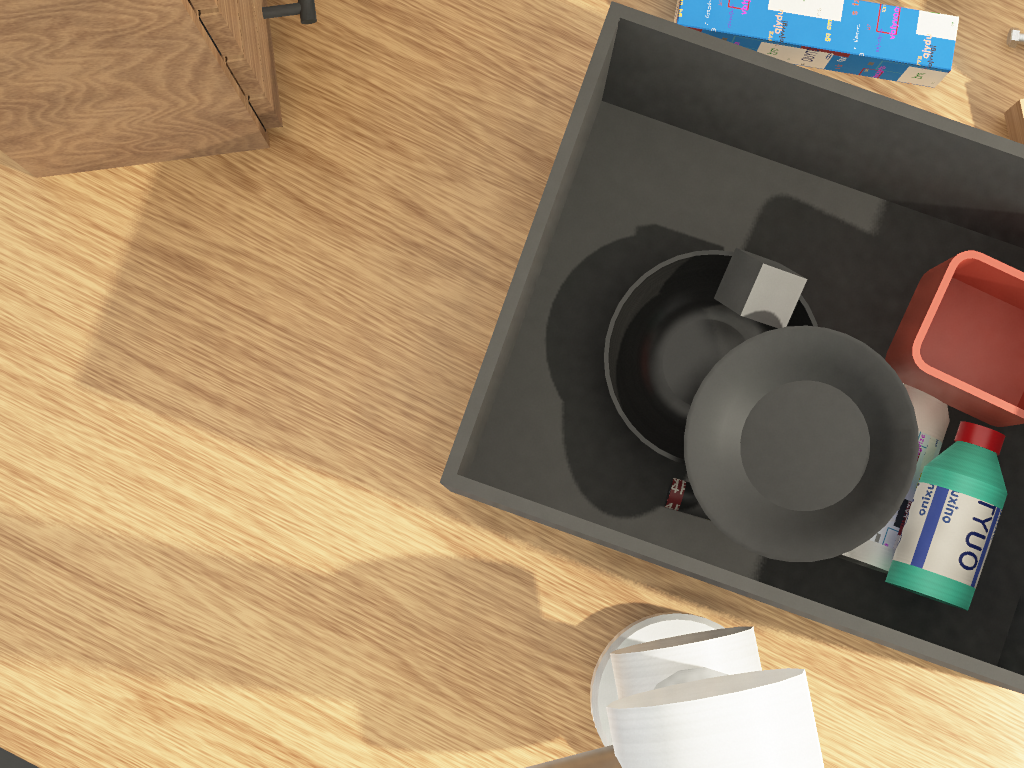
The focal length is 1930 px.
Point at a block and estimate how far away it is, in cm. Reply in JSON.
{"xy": [760, 289], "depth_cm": 125.8}
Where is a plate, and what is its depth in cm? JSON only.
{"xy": [801, 444], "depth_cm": 123.9}
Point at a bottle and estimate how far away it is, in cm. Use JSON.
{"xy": [952, 519], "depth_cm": 123.7}
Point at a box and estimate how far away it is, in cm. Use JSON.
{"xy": [834, 35], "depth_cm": 130.5}
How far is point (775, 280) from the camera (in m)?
1.260
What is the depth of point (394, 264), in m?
1.344
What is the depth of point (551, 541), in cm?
133.0
